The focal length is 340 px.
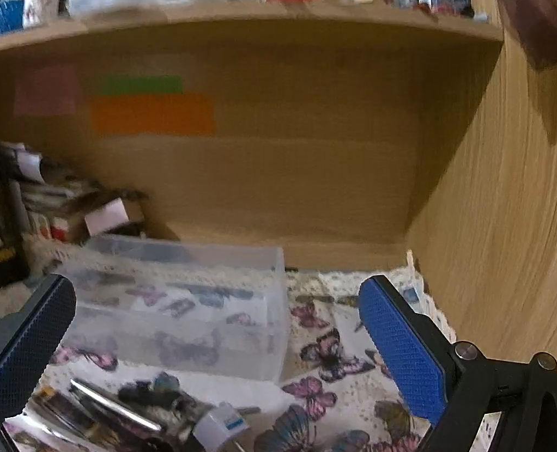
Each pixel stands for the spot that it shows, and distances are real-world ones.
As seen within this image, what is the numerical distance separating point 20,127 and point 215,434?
59.4 centimetres

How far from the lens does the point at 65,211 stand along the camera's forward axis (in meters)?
0.412

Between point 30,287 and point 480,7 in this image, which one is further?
point 30,287

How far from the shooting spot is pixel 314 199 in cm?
51.9

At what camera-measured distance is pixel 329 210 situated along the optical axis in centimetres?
52.5

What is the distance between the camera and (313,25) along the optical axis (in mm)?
268

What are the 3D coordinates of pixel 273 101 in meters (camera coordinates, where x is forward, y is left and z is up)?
(0.462, 0.004, 0.178)

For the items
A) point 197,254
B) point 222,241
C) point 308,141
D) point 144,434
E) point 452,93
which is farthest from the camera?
point 222,241

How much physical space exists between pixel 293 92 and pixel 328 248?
250mm

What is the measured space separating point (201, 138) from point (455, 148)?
357 mm

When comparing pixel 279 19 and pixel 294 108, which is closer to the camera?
pixel 279 19

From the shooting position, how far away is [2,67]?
0.412 meters

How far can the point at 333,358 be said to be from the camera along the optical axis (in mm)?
354

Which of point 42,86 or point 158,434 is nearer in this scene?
point 158,434

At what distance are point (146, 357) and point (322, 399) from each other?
0.180 m

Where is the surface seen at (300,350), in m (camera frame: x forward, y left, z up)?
(0.363, -0.029, -0.140)

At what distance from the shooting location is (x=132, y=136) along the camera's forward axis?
47.9cm

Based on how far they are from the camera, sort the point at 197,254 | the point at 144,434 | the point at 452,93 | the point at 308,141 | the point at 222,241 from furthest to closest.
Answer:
the point at 222,241 → the point at 308,141 → the point at 197,254 → the point at 452,93 → the point at 144,434

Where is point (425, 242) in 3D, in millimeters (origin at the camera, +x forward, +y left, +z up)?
(448, -210, -28)

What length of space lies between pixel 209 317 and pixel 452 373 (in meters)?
0.366

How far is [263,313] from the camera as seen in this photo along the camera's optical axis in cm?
42.1

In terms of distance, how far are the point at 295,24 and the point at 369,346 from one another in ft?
1.137

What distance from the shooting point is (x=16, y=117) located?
0.455m
